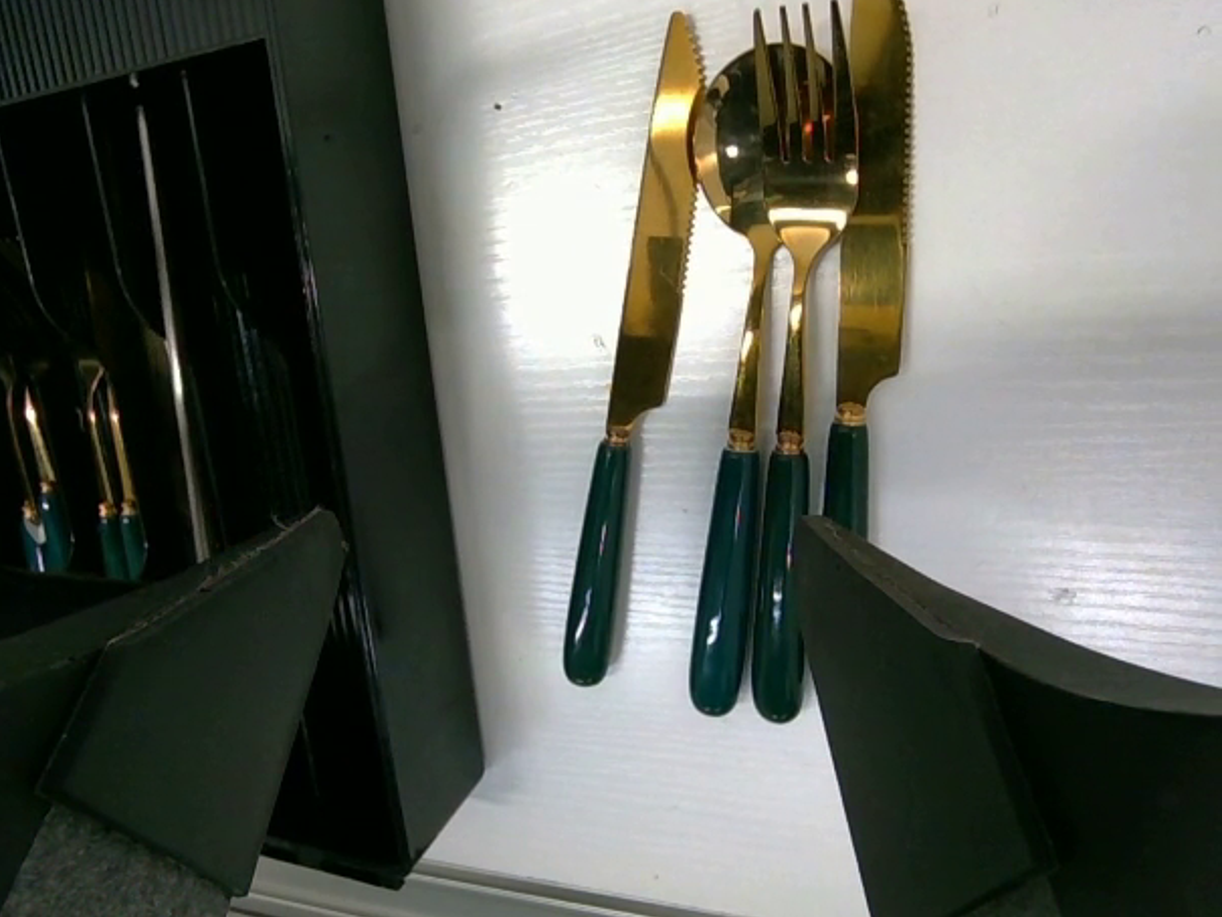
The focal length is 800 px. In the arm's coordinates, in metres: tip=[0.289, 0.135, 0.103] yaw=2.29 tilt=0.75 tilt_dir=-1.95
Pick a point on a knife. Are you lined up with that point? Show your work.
Knife: pixel (667, 192)
Going straight down, the gripper lands at: (695, 431)
Error right in the image ~ -0.009 m
Error up in the image ~ 0.067 m
Image right, in the arm's axes = (cos(yaw), sin(yaw)) = (cos(2.29), sin(2.29)) = (-0.659, 0.752)
Image up, in the arm's axes = (-sin(yaw), cos(yaw)) = (-0.752, -0.659)
Move = error right * image right + error up * image up = -0.009 * (-0.659, 0.752) + 0.067 * (-0.752, -0.659) = (-0.044, -0.051) m
Goal = tip + move = (0.289, 0.135) + (-0.044, -0.051) = (0.245, 0.084) m
Length of the move = sqrt((-0.044)**2 + (-0.051)**2) = 0.067 m
Lined up (within 0.02 m)? 0.067 >= 0.02, so no
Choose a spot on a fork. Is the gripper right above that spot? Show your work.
Fork: pixel (810, 130)
Going straight down, the gripper lands at: (695, 431)
Error right in the image ~ 0.030 m
Error up in the image ~ 0.080 m
Image right, in the arm's axes = (cos(yaw), sin(yaw)) = (cos(2.29), sin(2.29)) = (-0.659, 0.752)
Image up, in the arm's axes = (-sin(yaw), cos(yaw)) = (-0.752, -0.659)
Move = error right * image right + error up * image up = 0.030 * (-0.659, 0.752) + 0.080 * (-0.752, -0.659) = (-0.080, -0.030) m
Goal = tip + move = (0.289, 0.135) + (-0.080, -0.030) = (0.209, 0.105) m
Length of the move = sqrt((-0.080)**2 + (-0.030)**2) = 0.085 m
Lined up (within 0.02 m)? 0.085 >= 0.02, so no
